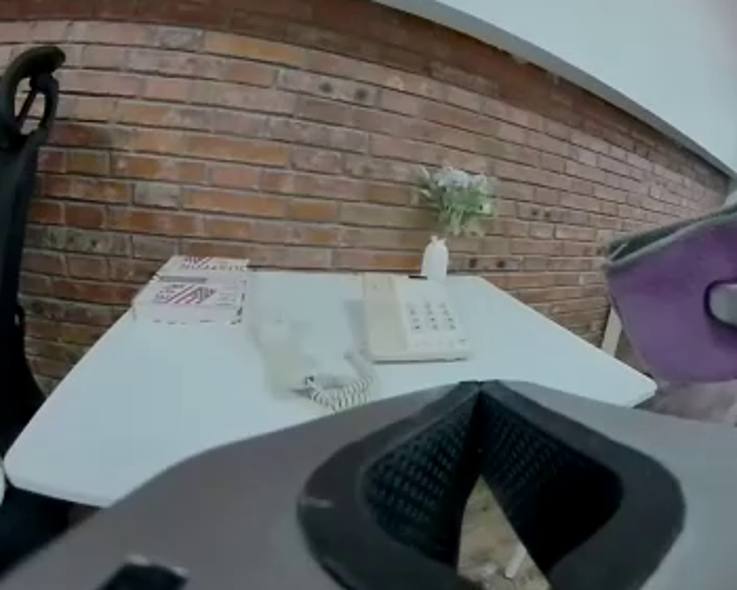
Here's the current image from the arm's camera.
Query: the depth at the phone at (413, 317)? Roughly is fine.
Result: about 21in
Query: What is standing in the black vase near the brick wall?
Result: The vase is white rather than black, and it holds a bunch of flowers with green foliage.
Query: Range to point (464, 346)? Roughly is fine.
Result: about 18in
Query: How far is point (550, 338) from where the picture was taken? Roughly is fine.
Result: about 21in
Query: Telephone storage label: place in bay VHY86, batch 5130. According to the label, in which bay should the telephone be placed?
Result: The telephone should be placed in bay VHY86.
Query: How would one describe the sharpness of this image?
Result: Somewhat soft and blurry
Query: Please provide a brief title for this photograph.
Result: Corded telephone on a table
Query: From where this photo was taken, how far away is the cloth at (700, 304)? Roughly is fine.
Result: about 5in
